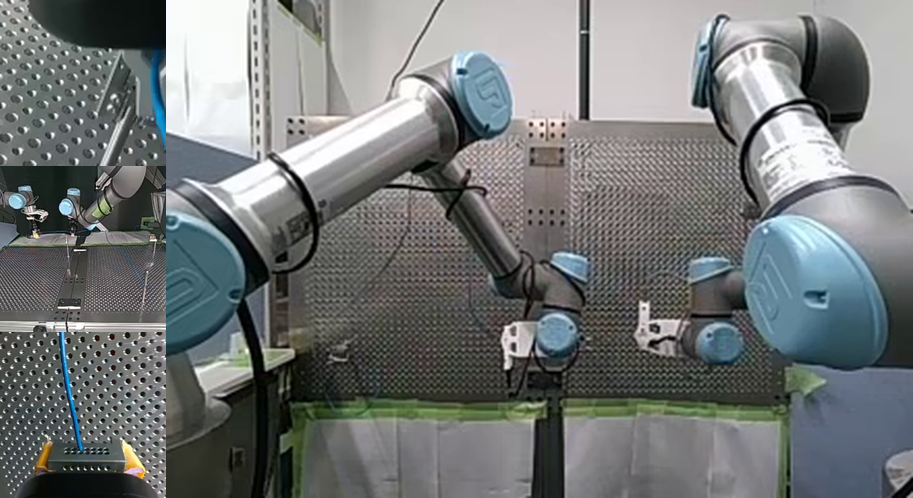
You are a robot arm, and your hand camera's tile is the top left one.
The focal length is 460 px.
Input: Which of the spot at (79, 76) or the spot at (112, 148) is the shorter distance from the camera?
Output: the spot at (112, 148)
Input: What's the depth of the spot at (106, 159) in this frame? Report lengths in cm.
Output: 24 cm
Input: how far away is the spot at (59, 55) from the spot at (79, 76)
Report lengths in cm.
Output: 3 cm
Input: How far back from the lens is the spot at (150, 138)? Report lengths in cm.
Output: 36 cm
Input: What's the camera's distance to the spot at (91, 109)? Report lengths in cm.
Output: 37 cm
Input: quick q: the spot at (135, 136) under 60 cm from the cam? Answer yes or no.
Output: yes
